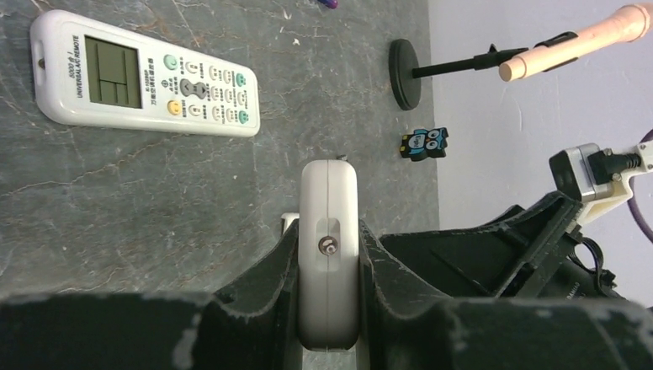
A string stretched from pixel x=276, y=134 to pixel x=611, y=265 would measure 0.699 m.
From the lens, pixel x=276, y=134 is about 0.311 m away.
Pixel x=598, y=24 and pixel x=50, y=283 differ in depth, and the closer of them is pixel x=50, y=283.
